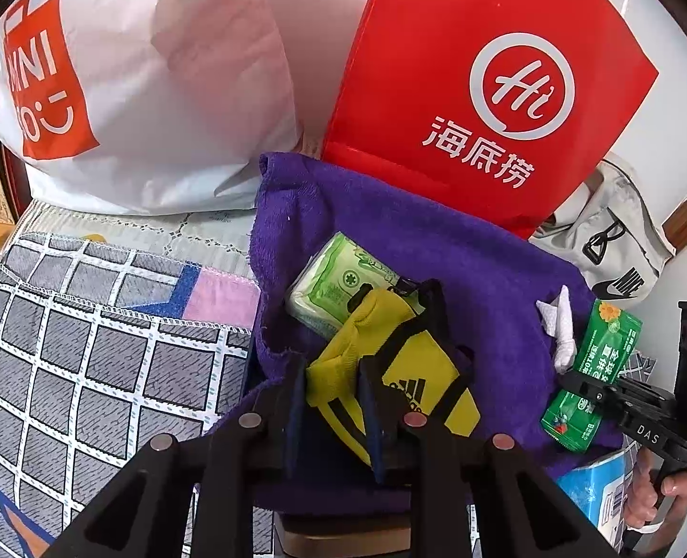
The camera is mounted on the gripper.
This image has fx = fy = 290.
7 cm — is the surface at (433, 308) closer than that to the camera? no
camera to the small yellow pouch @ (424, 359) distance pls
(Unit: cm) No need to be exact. 15 cm
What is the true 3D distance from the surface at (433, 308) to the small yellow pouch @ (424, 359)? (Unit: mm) 31 mm
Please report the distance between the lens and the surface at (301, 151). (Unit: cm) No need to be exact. 22 cm
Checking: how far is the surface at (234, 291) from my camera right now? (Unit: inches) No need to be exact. 7 in
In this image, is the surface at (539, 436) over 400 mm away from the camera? no
